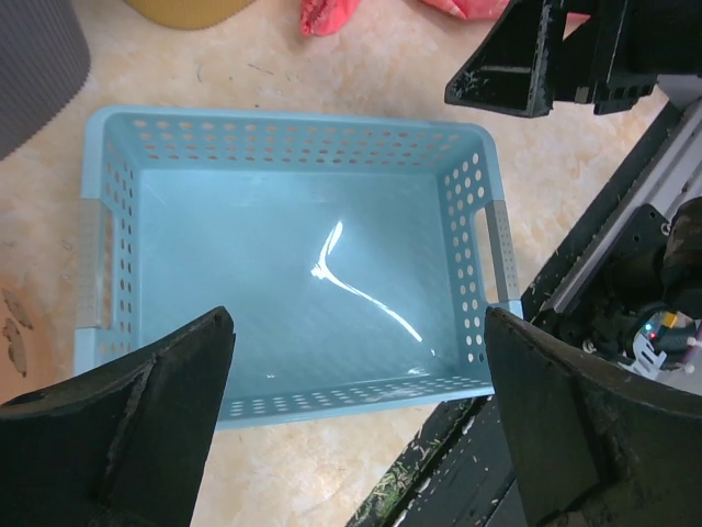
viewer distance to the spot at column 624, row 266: 41 centimetres
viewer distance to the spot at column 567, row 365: 9 centimetres
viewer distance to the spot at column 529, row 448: 11 centimetres
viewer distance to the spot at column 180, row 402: 11 centimetres
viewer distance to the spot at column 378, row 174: 41 centimetres
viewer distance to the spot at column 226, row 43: 40 centimetres
